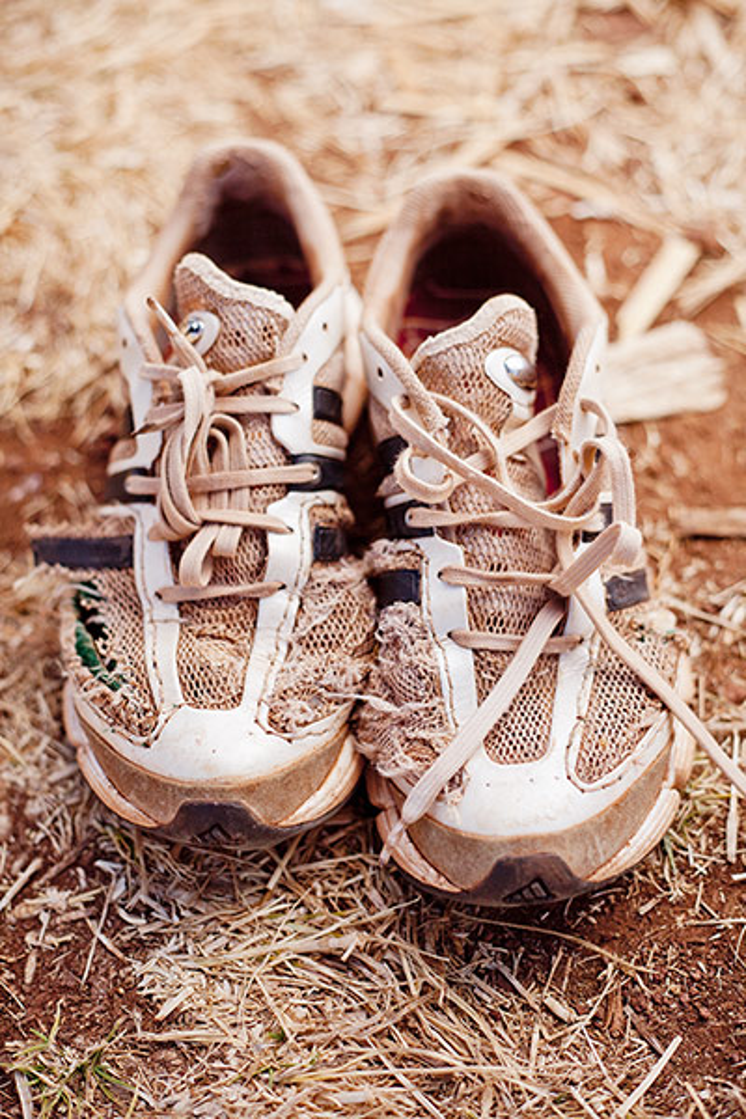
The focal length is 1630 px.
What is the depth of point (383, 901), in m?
0.527
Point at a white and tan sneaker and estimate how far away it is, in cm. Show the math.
Location: (226, 523)
Endpoints: (204, 830), (254, 142)
Apparent size = sqrt((254 - 204)**2 + (830 - 142)**2) = 690 px
Real size ~ 23.0 cm
Distance from the camera = focal length * real size / apparent size = 1630 * 23.0 / 690 = 54.3 cm
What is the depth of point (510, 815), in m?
0.491
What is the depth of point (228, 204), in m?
0.600
